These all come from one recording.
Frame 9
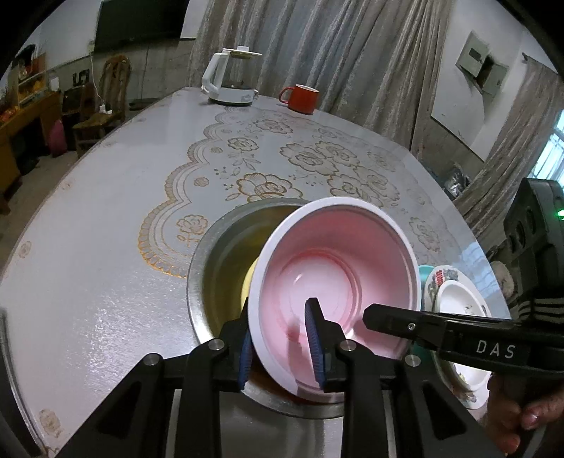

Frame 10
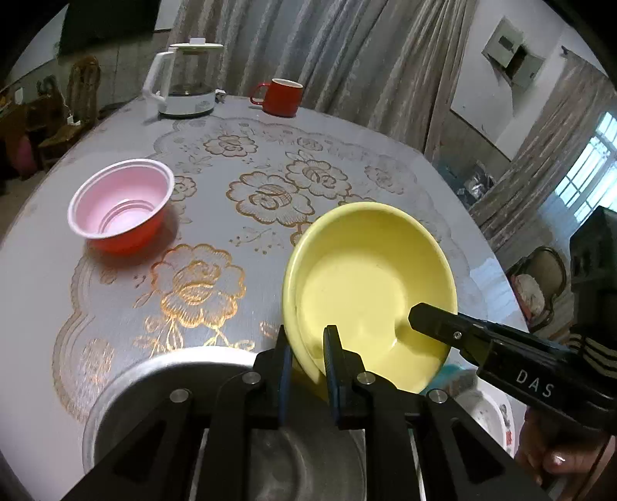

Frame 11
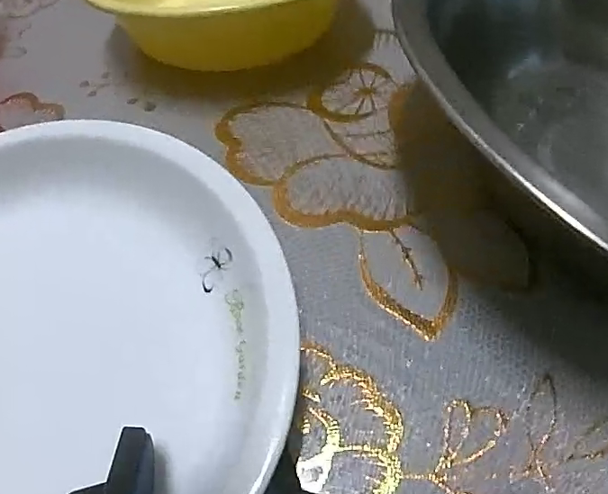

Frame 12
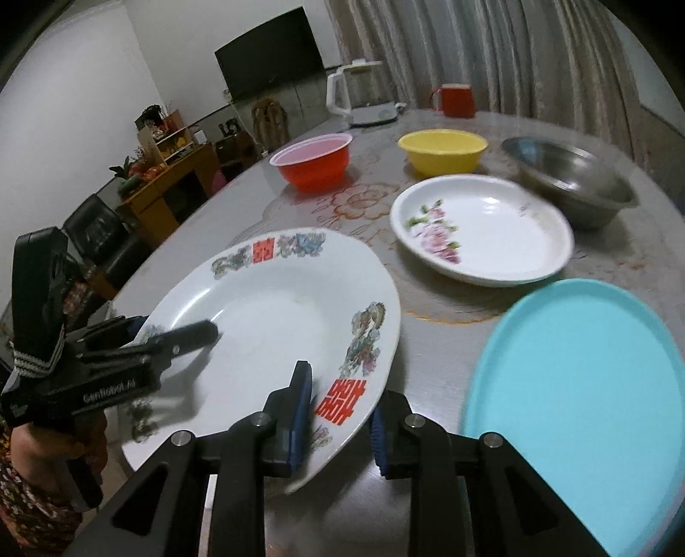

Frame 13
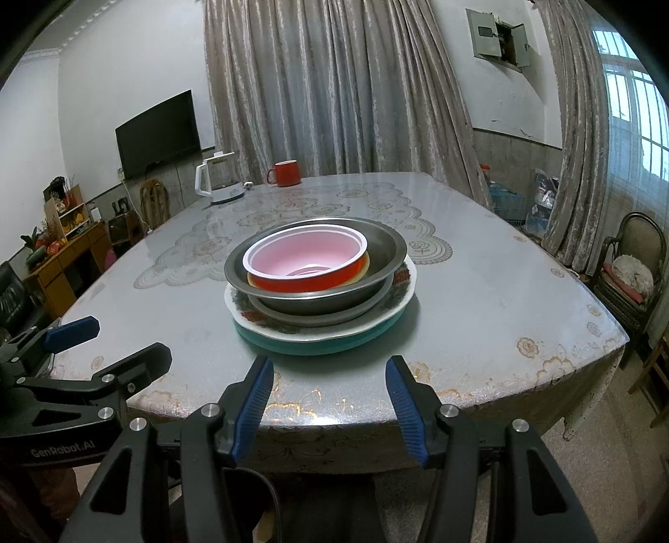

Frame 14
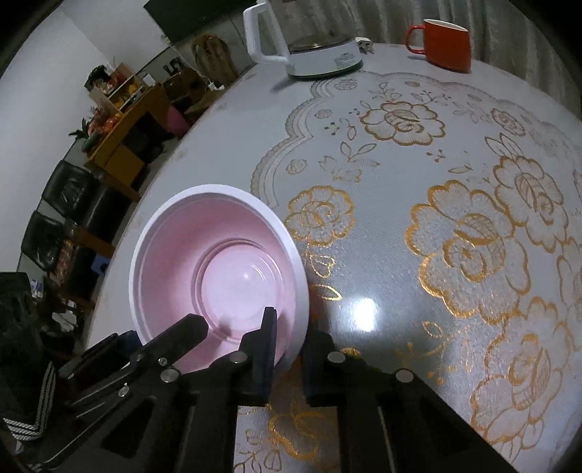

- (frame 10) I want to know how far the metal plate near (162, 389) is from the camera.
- around 0.109 metres
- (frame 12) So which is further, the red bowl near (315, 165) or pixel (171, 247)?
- pixel (171, 247)
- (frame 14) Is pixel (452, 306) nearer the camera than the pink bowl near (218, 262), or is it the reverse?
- pixel (452, 306)
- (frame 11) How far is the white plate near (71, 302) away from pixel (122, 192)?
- around 0.037 metres
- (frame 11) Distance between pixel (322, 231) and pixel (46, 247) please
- around 0.085 metres
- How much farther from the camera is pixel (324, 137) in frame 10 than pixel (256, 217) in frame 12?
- 0.156 metres
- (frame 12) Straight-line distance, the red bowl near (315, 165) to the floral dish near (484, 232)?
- around 0.207 metres
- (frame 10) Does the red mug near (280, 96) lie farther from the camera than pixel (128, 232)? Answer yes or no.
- yes
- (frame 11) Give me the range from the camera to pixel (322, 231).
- around 0.167 metres
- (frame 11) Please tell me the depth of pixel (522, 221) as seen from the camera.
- around 0.156 metres
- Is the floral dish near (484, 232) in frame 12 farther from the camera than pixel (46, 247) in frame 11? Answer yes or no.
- yes
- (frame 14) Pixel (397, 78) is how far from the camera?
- around 0.214 metres
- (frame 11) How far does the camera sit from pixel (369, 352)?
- around 0.145 metres
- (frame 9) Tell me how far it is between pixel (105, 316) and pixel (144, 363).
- around 0.117 metres
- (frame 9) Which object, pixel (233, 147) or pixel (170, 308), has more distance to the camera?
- pixel (233, 147)
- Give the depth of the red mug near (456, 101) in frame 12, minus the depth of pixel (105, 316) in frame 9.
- 0.331 metres
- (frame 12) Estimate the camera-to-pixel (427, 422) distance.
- around 0.075 metres
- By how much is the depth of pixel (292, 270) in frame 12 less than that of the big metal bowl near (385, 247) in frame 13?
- 0.064 metres
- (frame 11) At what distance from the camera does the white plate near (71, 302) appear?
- around 0.149 metres
